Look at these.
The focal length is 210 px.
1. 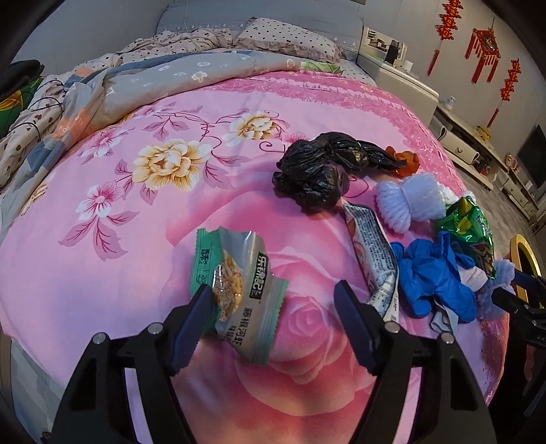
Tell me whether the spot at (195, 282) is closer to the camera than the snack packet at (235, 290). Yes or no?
no

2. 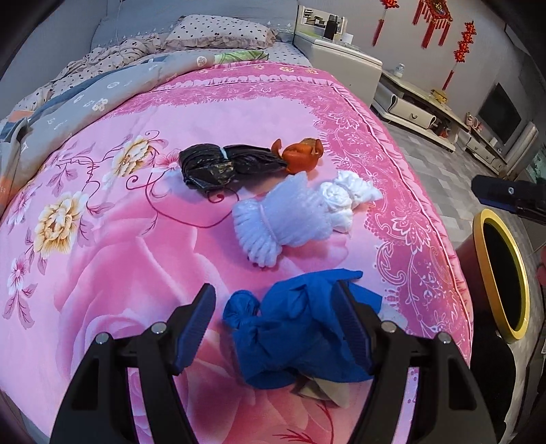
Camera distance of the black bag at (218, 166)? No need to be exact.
20 cm

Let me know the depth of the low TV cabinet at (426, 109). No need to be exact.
145 cm

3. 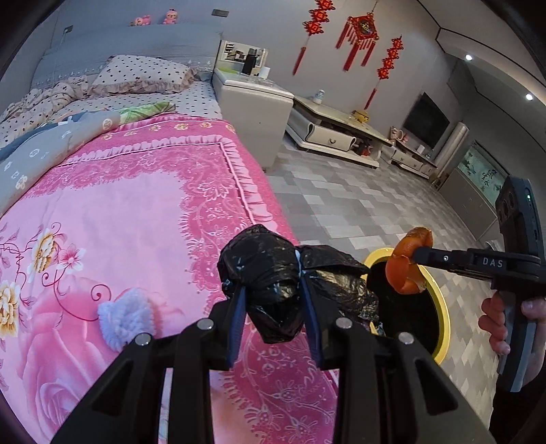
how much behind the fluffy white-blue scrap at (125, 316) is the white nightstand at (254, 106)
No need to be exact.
90 cm

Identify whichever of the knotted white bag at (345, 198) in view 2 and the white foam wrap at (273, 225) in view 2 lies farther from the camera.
the knotted white bag

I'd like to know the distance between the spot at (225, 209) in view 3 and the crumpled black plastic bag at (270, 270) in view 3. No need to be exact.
28 cm

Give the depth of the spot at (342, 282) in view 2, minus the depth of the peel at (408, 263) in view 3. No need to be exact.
-7 cm

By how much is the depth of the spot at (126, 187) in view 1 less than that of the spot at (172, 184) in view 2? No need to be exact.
3 cm

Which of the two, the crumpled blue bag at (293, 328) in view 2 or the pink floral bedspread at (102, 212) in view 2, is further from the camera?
the pink floral bedspread

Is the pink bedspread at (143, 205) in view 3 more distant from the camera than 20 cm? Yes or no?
yes

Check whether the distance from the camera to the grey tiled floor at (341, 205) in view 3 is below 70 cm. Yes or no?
no

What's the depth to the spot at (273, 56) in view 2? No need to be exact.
81 cm

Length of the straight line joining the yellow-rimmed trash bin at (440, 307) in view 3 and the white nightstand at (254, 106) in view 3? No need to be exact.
126 cm

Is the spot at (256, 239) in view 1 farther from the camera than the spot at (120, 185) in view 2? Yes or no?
no

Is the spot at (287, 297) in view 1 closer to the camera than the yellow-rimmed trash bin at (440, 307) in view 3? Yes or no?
yes

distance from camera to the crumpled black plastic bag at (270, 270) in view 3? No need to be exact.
11 cm

